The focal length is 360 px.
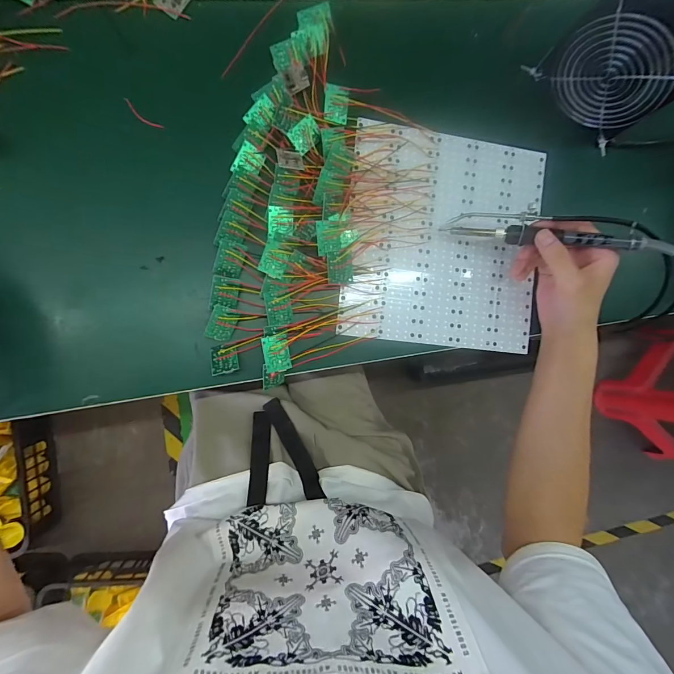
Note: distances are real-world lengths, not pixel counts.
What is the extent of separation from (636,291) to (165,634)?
0.575 m

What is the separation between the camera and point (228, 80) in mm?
371

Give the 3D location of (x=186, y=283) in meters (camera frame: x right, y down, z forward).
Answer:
(-0.156, -0.056, 0.372)

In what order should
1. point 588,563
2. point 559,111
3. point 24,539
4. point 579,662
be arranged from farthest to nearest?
point 24,539 → point 559,111 → point 588,563 → point 579,662

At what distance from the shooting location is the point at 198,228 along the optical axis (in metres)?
0.372

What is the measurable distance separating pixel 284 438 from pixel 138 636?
0.265 m

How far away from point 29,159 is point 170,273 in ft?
0.545

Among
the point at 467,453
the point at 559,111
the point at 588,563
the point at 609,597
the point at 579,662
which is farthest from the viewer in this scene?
the point at 467,453

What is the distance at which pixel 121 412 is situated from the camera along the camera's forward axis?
1.000 metres

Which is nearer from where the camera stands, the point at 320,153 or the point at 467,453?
the point at 320,153

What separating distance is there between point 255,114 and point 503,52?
315 millimetres

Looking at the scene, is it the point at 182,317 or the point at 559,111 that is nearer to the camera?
the point at 182,317

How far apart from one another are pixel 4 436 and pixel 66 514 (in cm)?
29.0

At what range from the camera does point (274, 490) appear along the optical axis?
1.475 ft

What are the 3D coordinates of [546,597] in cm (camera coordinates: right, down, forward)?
(19.2, 23.9, 33.0)

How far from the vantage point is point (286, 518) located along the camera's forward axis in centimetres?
40.2

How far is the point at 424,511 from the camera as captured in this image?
20.72 inches

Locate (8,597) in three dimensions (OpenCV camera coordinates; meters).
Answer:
(-0.290, 0.229, 0.317)

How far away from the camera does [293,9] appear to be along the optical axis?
1.229 feet

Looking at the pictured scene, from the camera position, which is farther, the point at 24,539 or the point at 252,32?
the point at 24,539

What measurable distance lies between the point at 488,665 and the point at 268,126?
0.500m

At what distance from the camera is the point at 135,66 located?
14.10 inches

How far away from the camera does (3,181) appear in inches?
13.48
